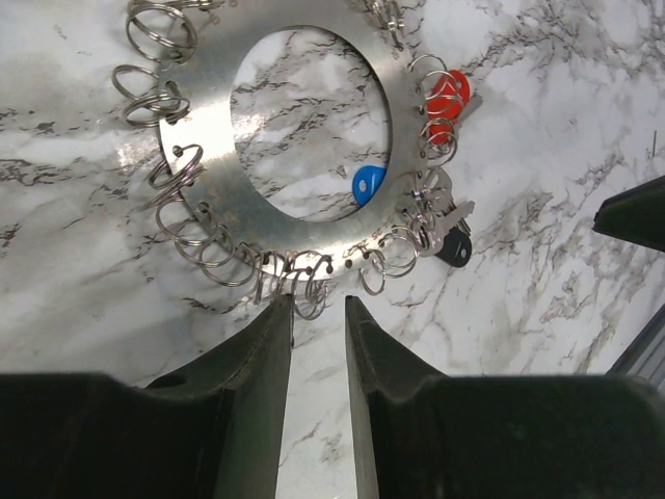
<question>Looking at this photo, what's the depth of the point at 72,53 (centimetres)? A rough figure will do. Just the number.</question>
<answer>13</answer>
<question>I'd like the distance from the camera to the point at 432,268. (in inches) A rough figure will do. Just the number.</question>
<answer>10</answer>
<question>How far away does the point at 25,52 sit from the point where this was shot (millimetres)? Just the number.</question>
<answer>125</answer>
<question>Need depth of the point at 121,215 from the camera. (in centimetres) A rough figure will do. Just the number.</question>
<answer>14</answer>
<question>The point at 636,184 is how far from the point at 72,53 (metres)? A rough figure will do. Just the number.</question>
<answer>0.49</answer>
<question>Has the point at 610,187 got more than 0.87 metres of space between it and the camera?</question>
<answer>No</answer>
